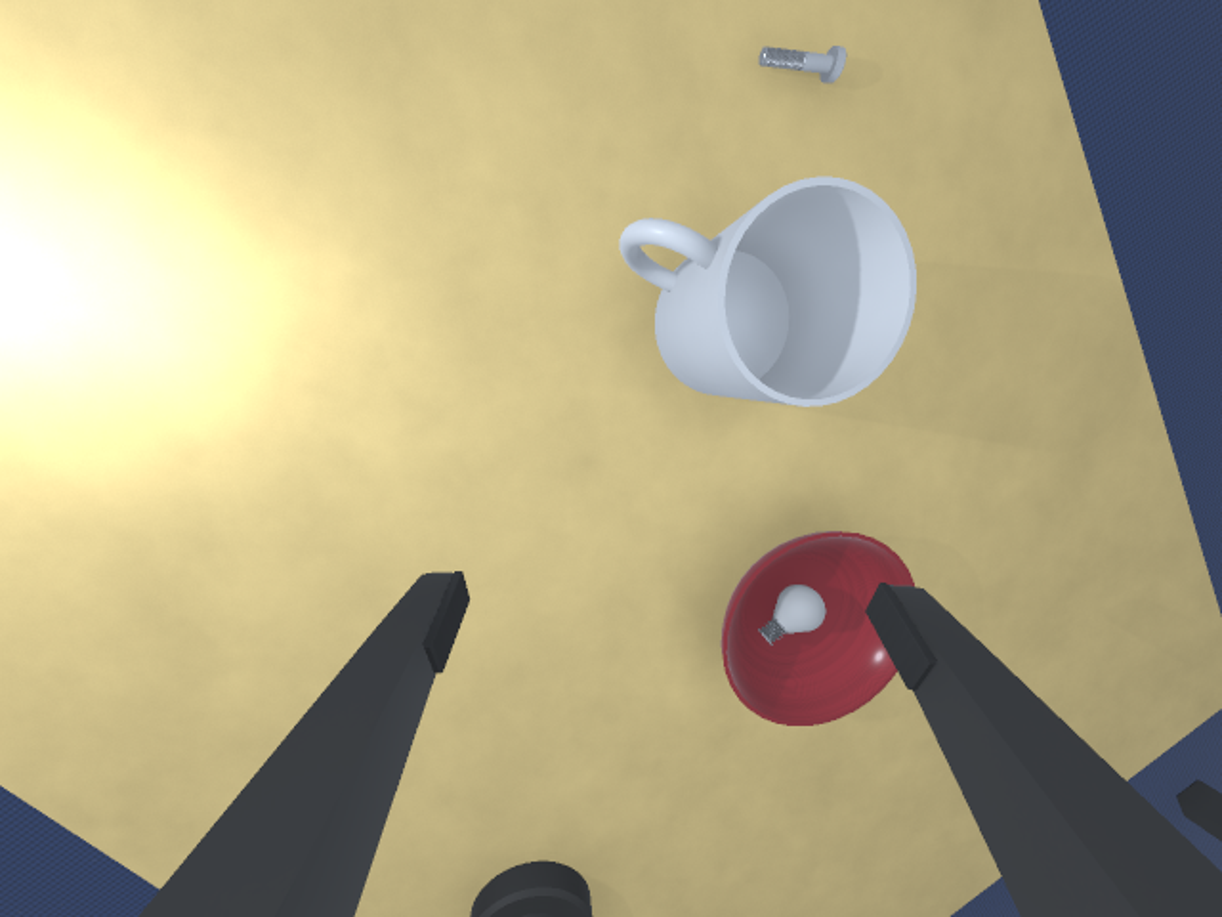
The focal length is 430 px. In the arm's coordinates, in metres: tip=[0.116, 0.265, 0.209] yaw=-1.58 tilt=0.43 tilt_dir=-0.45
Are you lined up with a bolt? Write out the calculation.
Bolt: pixel (806, 62)
Going straight down, the gripper lands at: (588, 458)
Error right in the picture ~ 0.116 m
Error up in the picture ~ 0.220 m
Picture right, in the arm's axes = (cos(yaw), sin(yaw)) = (cos(-1.58), sin(-1.58)) = (-0.009, -1.000)
Picture up, in the arm's axes = (-sin(yaw), cos(yaw)) = (1.000, -0.009)
Move = error right * picture right + error up * picture up = 0.116 * (-0.009, -1.000) + 0.220 * (1.000, -0.009) = (0.219, -0.118) m
Goal = tip + move = (0.116, 0.265) + (0.219, -0.118) = (0.335, 0.147) m
Distance to move = sqrt(0.219**2 + (-0.118)**2) = 0.249 m
Lined up (within 0.02 m)? 0.249 >= 0.02, so no
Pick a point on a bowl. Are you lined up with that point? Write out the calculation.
Bowl: pixel (818, 658)
Going straight down, the gripper lands at: (588, 458)
Error right in the picture ~ 0.168 m
Error up in the picture ~ -0.149 m
Picture right, in the arm's axes = (cos(yaw), sin(yaw)) = (cos(-1.58), sin(-1.58)) = (-0.009, -1.000)
Picture up, in the arm's axes = (-sin(yaw), cos(yaw)) = (1.000, -0.009)
Move = error right * picture right + error up * picture up = 0.168 * (-0.009, -1.000) + (-0.149) * (1.000, -0.009) = (-0.151, -0.167) m
Goal = tip + move = (0.116, 0.265) + (-0.151, -0.167) = (-0.035, 0.098) m
Distance to move = sqrt((-0.151)**2 + (-0.167)**2) = 0.225 m
Lined up (within 0.02 m)? 0.225 >= 0.02, so no
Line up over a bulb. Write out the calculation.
Bulb: pixel (795, 612)
Going straight down, the gripper lands at: (588, 458)
Error right in the picture ~ 0.132 m
Error up in the picture ~ -0.098 m
Picture right, in the arm's axes = (cos(yaw), sin(yaw)) = (cos(-1.58), sin(-1.58)) = (-0.009, -1.000)
Picture up, in the arm's axes = (-sin(yaw), cos(yaw)) = (1.000, -0.009)
Move = error right * picture right + error up * picture up = 0.132 * (-0.009, -1.000) + (-0.098) * (1.000, -0.009) = (-0.099, -0.131) m
Goal = tip + move = (0.116, 0.265) + (-0.099, -0.131) = (0.017, 0.134) m
Distance to move = sqrt((-0.099)**2 + (-0.131)**2) = 0.164 m
Lined up already (within 0.02 m)? 0.164 >= 0.02, so no
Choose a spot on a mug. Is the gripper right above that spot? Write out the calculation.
Mug: pixel (783, 295)
Going straight down, the gripper lands at: (588, 458)
Error right in the picture ~ 0.118 m
Error up in the picture ~ 0.101 m
Picture right, in the arm's axes = (cos(yaw), sin(yaw)) = (cos(-1.58), sin(-1.58)) = (-0.009, -1.000)
Picture up, in the arm's axes = (-sin(yaw), cos(yaw)) = (1.000, -0.009)
Move = error right * picture right + error up * picture up = 0.118 * (-0.009, -1.000) + 0.101 * (1.000, -0.009) = (0.100, -0.119) m
Goal = tip + move = (0.116, 0.265) + (0.100, -0.119) = (0.216, 0.146) m
Distance to move = sqrt(0.100**2 + (-0.119)**2) = 0.155 m
Lined up (within 0.02 m)? 0.155 >= 0.02, so no
